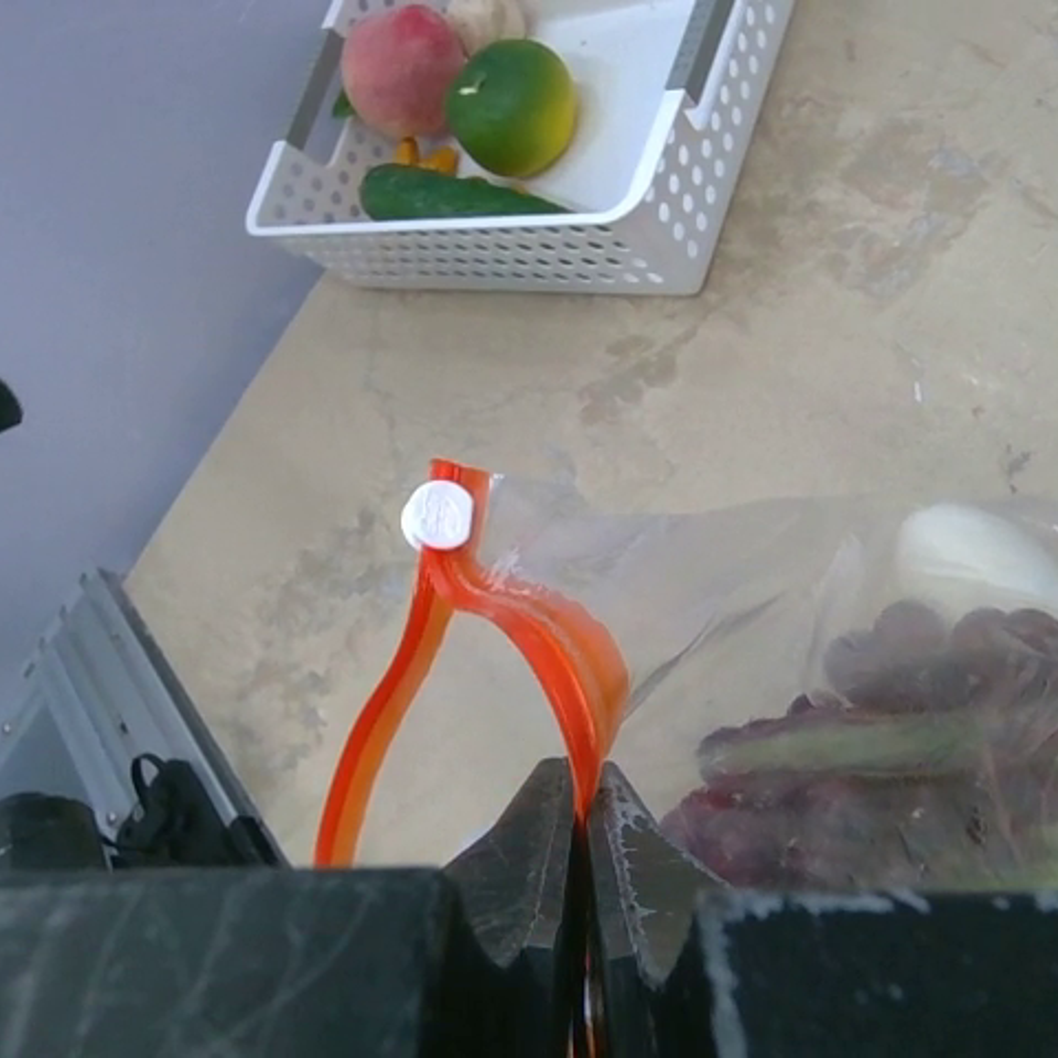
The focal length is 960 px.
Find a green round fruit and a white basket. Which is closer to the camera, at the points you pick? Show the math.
Green round fruit: at (516, 89), depth: about 52.1 cm
White basket: at (671, 104), depth: about 41.0 cm
Compare the depths: 41.0 < 52.1
Answer: white basket
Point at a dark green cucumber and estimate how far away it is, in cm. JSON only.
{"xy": [404, 192], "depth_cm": 53.1}
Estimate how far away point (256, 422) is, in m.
0.655
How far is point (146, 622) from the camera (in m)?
0.657
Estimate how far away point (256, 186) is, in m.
0.637
